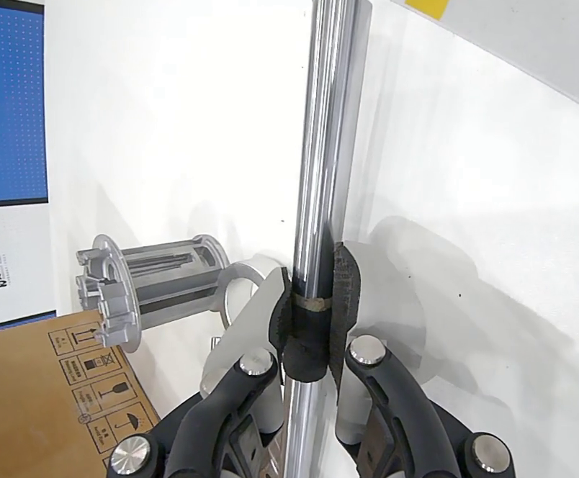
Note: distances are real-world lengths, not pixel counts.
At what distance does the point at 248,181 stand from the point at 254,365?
0.315 feet

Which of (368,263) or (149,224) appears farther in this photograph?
(149,224)

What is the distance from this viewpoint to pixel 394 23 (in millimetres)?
98

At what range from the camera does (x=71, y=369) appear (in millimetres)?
353

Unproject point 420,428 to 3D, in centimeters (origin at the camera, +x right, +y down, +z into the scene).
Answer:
(2.6, 3.9, 6.4)

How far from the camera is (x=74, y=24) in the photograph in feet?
1.057

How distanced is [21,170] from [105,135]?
3150 millimetres

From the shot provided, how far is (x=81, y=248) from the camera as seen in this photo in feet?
1.421

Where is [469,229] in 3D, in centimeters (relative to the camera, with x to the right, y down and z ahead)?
(4.8, -0.3, 8.8)

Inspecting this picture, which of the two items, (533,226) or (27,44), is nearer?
(533,226)

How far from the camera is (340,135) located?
0.106 metres

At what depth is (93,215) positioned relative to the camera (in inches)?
14.32

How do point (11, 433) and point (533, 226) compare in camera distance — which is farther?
point (11, 433)

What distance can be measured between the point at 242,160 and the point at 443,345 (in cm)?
11.6

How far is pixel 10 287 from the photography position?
3354mm

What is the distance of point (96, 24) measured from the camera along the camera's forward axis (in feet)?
0.911

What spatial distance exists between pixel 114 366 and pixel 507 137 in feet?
1.334

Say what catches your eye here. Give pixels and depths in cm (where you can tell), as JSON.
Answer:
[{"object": "polished steel rod", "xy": [327, 118], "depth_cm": 10.4}, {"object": "white ring", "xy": [238, 277]}]
